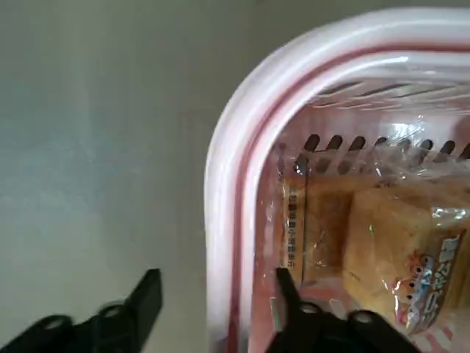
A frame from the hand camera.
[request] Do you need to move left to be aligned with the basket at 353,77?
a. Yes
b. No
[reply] b
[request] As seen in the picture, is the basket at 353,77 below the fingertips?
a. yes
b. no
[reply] b
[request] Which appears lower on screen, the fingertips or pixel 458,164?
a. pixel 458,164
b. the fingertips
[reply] b
